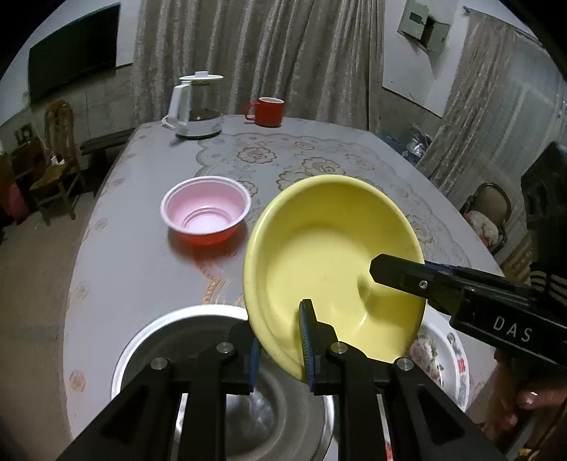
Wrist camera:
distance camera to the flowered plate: 18.9 centimeters
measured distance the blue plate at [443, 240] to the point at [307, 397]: Blue plate not found
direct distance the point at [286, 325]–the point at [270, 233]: 5.1 centimeters
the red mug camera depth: 57.7 centimeters
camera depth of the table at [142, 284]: 22.4 centimeters
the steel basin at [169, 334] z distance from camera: 15.6 centimeters
